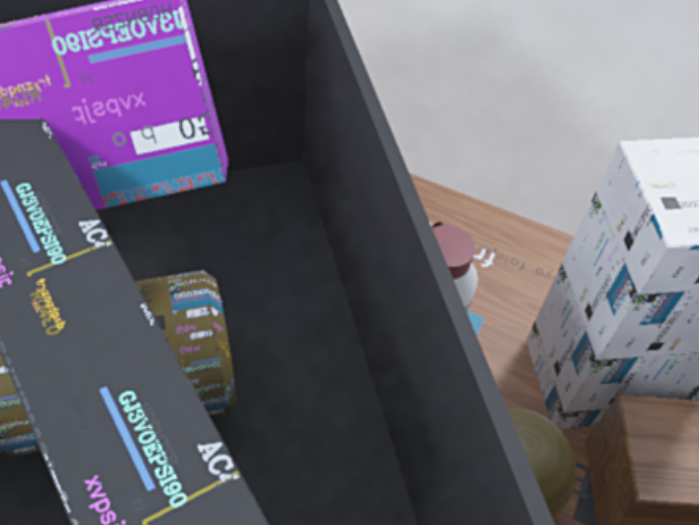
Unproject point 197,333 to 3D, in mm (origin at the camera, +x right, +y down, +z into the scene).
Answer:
(-81, 38, 422)

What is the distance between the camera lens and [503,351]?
1.732 feet

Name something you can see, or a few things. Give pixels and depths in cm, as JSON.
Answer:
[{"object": "cube", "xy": [668, 471], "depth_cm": 41.8}, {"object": "box", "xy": [49, 70], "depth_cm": 35.8}]

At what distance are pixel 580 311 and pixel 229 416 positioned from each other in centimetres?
21.4

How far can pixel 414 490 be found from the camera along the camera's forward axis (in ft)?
1.459

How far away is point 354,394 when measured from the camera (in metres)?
0.497

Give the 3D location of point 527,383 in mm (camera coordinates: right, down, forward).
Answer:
(114, 77, 515)

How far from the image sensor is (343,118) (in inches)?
18.36

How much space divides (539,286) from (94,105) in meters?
0.330

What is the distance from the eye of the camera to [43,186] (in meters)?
0.341

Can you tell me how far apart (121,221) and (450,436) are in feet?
1.022

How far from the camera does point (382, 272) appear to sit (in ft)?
1.426

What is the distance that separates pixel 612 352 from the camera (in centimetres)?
42.4

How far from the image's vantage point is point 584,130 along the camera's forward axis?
34.81 inches
